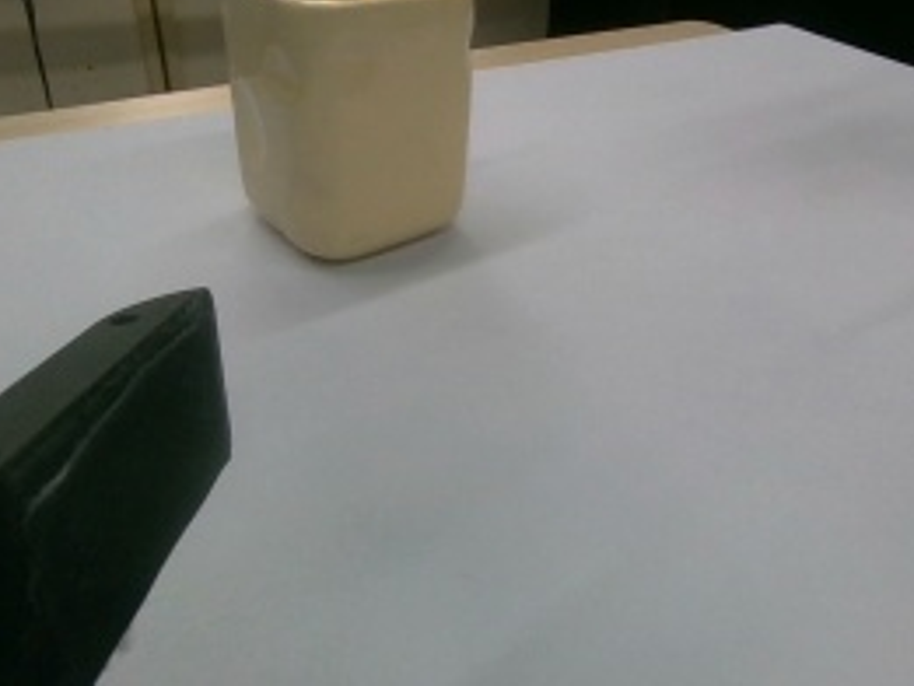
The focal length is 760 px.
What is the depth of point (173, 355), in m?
0.08
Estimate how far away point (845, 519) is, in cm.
22.6
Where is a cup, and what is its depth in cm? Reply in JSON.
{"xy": [344, 110], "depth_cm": 28.2}
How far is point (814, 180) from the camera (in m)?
0.43
